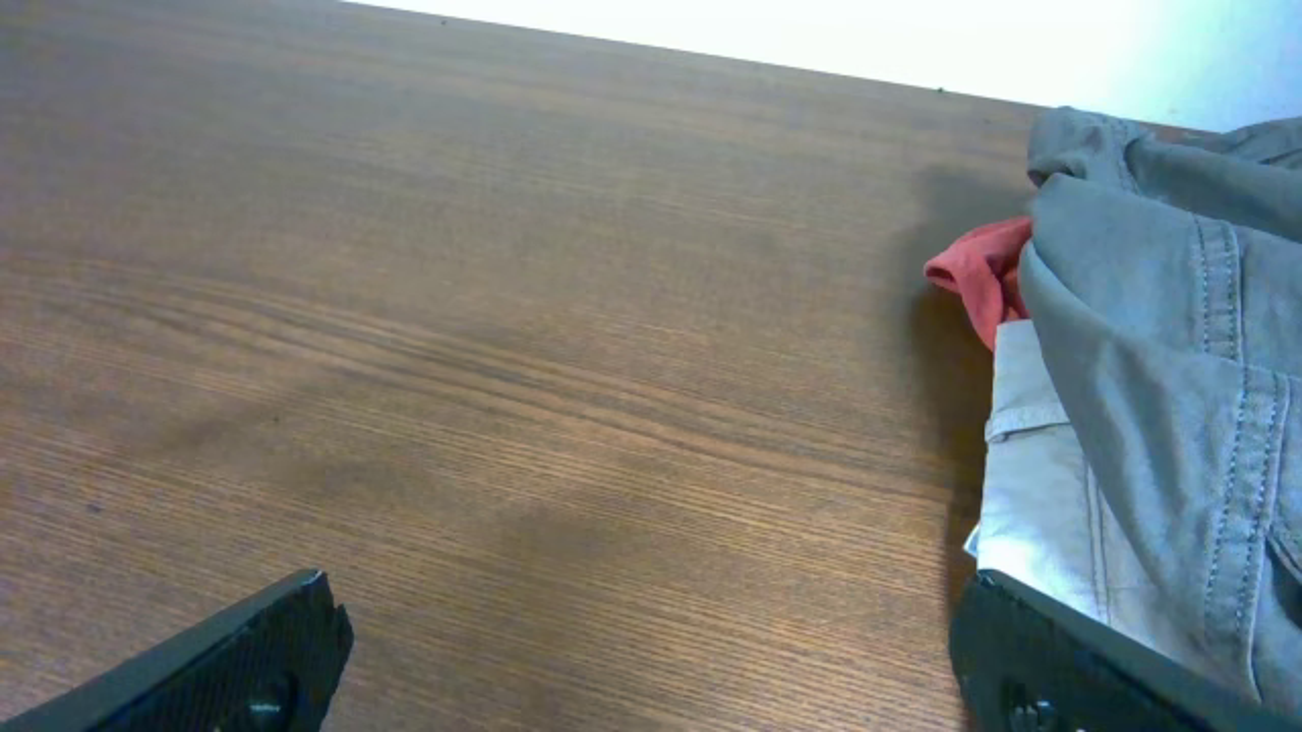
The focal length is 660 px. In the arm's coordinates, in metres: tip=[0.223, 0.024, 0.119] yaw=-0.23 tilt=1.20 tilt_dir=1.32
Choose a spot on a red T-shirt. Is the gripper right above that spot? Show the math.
Red T-shirt: pixel (981, 267)
Where the gripper would land: below the image
Error right in the image: about 0.176 m
Error up in the image: about 0.228 m
Image right, in the arm's axes = (cos(yaw), sin(yaw)) = (cos(-0.23), sin(-0.23)) = (0.974, -0.228)
Image up, in the arm's axes = (-sin(yaw), cos(yaw)) = (0.228, 0.974)
Move = error right * image right + error up * image up = 0.176 * (0.974, -0.228) + 0.228 * (0.228, 0.974) = (0.223, 0.182) m
Target = tip + move = (0.223, 0.024) + (0.223, 0.182) = (0.446, 0.206) m
Length of the move = sqrt(0.223^2 + 0.182^2) = 0.288 m
Lined up (within 0.02 m)? 0.288 >= 0.02, so no
